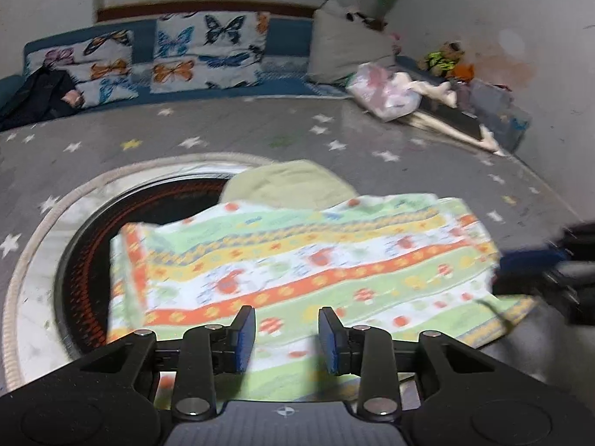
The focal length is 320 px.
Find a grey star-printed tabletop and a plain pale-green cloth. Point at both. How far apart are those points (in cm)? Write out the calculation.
Grey star-printed tabletop: pixel (437, 174), depth ≈ 38.5 cm
Plain pale-green cloth: pixel (290, 185), depth ≈ 30.0 cm
Offset across the image ≈ 19.7 cm
Depth offset = 38.5 - 30.0 = 8.5 cm
Straight-line distance = √(offset across the image² + depth offset²) = √(19.7² + 8.5²) = 21.5 cm
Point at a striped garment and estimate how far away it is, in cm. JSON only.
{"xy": [298, 265], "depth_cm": 21.5}
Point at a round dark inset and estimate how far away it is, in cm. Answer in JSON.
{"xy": [82, 261], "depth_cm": 21.5}
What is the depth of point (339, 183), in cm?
30.5
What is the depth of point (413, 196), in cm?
29.4
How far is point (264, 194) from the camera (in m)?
0.29
